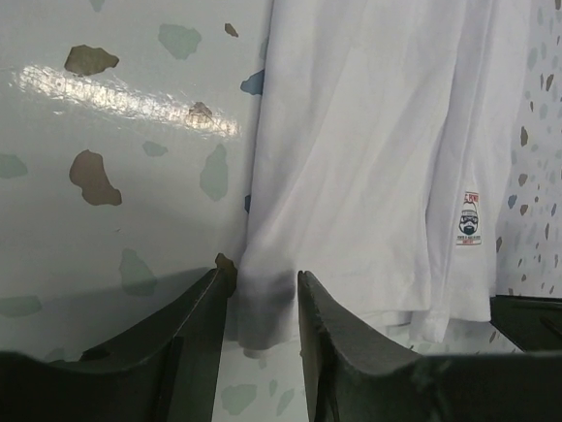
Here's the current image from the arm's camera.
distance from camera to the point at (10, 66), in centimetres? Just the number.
10.2
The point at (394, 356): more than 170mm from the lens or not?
no
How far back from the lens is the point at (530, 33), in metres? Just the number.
0.307
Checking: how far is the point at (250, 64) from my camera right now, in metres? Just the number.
0.148
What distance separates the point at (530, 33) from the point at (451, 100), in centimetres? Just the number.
16.3
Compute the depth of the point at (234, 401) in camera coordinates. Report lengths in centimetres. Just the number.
16.7
